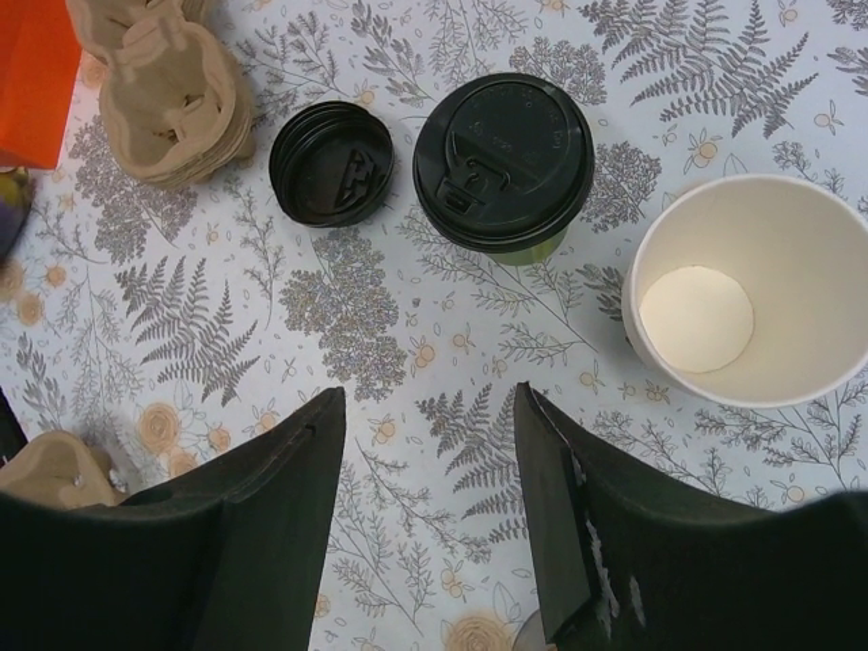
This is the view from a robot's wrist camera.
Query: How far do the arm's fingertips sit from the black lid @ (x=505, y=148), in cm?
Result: The fingertips are 15.2 cm from the black lid @ (x=505, y=148).
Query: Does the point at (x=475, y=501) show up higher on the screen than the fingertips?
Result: No.
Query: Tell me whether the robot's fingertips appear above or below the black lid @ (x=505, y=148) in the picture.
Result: The robot's fingertips appear below the black lid @ (x=505, y=148) in the picture.
